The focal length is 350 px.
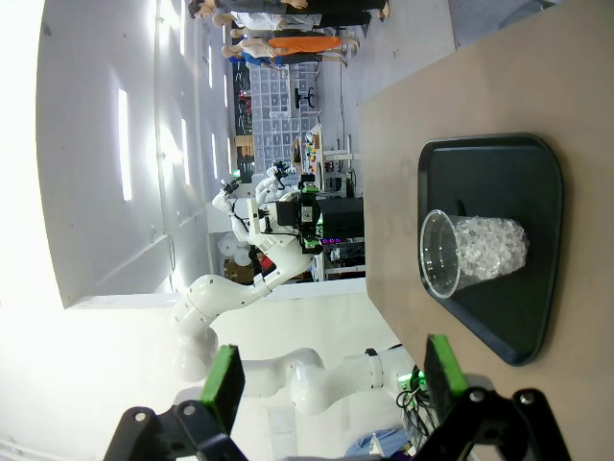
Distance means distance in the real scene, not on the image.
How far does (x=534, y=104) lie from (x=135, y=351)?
1.26 metres

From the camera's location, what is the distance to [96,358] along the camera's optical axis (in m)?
1.08

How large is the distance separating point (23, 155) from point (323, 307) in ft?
4.62

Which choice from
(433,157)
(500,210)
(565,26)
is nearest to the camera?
(565,26)

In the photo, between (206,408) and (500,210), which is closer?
(206,408)

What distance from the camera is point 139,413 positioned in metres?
0.10

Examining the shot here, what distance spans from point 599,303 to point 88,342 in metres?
1.38

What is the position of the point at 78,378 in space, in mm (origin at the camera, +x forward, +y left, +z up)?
(1079, 854, -526)

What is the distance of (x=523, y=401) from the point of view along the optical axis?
0.281 feet

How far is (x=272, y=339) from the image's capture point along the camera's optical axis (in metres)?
1.10

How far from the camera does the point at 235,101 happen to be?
569.5cm

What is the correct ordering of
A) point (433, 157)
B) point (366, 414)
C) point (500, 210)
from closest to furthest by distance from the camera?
point (500, 210) < point (433, 157) < point (366, 414)

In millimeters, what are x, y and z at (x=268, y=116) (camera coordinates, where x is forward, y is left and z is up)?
(5529, 544, 2063)

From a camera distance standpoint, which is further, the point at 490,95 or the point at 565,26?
the point at 490,95

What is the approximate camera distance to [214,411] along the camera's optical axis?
4.39 inches

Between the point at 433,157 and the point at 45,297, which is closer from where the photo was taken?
the point at 433,157

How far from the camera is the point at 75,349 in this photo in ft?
3.53

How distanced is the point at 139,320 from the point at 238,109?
530.0 cm

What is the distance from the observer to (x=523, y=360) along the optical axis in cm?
32.5

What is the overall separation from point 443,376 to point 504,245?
257 mm

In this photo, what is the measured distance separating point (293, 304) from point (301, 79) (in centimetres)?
529.7

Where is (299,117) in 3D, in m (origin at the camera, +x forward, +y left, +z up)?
(5.572, 0.020, 2.056)

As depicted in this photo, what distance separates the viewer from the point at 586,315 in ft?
0.83
